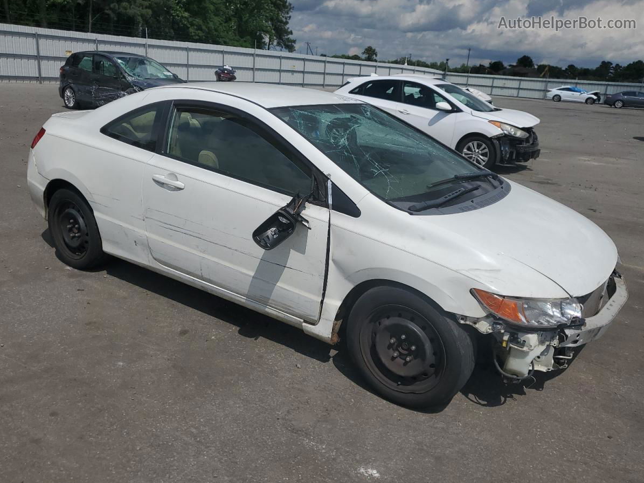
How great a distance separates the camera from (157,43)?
28.0 m

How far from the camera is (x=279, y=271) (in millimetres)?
3521

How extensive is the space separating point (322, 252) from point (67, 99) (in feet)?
48.3

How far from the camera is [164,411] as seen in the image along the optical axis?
3.10 m

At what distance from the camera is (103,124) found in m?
4.43

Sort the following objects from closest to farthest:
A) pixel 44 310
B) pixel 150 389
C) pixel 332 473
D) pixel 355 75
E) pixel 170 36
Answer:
1. pixel 332 473
2. pixel 150 389
3. pixel 44 310
4. pixel 355 75
5. pixel 170 36

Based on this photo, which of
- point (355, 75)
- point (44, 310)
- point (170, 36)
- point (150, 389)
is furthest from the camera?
point (170, 36)

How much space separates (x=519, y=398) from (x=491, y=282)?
97cm

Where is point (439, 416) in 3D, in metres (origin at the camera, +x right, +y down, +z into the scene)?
(0.66, 0.98, 3.22)

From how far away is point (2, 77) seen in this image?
2355 centimetres

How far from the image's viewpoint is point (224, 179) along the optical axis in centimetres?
370

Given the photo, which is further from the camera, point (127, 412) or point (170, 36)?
point (170, 36)

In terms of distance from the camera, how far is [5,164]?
8431 millimetres

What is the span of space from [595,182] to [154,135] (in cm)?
877

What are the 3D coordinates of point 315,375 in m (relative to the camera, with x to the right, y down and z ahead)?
(-0.04, 0.83, 3.55)

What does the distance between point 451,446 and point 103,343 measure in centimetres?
227

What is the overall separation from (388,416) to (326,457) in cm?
50

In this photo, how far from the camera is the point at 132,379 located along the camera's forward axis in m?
3.38

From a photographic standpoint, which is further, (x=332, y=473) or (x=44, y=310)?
(x=44, y=310)

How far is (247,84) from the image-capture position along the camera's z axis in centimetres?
451

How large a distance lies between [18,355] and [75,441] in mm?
1003

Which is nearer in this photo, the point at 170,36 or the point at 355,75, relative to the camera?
the point at 355,75

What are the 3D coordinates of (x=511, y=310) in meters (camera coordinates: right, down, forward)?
(0.96, 0.35, 2.90)
